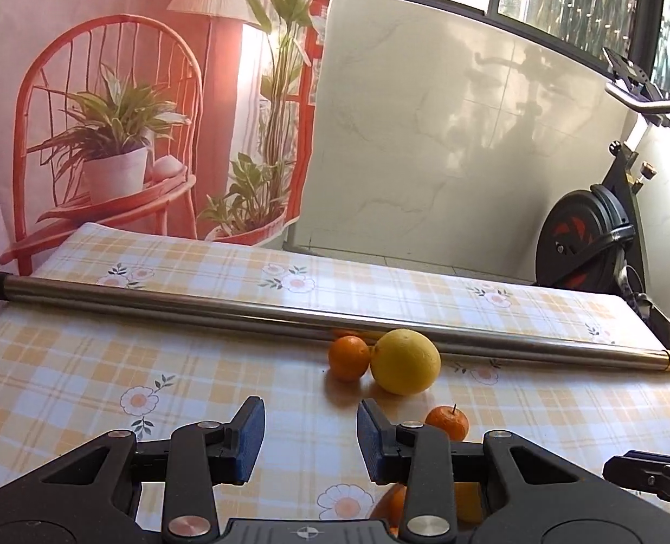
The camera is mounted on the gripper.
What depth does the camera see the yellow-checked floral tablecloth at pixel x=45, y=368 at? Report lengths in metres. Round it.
0.28m
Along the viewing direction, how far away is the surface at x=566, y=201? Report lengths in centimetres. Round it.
130cm
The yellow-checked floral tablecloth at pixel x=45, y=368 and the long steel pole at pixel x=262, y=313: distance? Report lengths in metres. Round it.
0.21m
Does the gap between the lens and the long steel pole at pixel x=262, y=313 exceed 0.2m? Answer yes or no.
yes
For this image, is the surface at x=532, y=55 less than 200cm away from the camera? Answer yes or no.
yes
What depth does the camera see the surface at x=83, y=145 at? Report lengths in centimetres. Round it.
54cm
